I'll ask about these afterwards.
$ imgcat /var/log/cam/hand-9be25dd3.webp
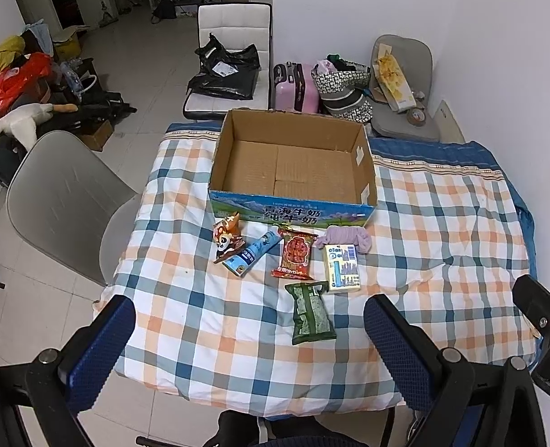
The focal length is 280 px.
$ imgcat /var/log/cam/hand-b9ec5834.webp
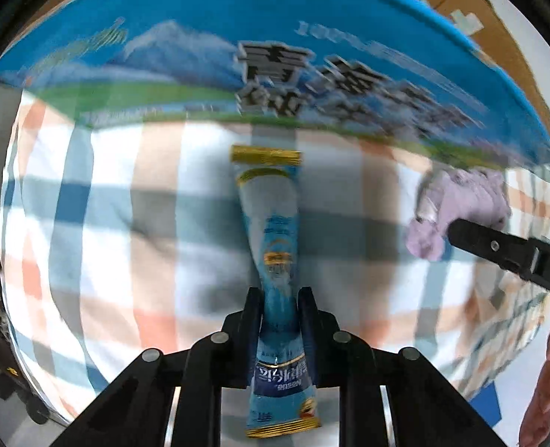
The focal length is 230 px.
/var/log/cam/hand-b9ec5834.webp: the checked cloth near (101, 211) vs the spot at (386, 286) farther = The spot at (386, 286)
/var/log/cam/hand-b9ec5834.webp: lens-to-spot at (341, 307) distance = 0.13 m
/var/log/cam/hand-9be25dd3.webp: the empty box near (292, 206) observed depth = 0.53 m
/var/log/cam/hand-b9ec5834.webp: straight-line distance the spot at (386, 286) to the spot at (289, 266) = 0.08 m
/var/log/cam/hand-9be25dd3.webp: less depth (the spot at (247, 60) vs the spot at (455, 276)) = The spot at (455, 276)
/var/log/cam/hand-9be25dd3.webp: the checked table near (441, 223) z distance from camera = 0.62 m
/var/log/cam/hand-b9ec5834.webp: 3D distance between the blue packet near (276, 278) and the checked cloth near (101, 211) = 0.12 m
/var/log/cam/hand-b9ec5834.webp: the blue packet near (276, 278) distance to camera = 0.10 m
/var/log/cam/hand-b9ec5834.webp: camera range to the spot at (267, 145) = 0.13 m
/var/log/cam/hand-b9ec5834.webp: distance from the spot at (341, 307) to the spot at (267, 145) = 0.11 m
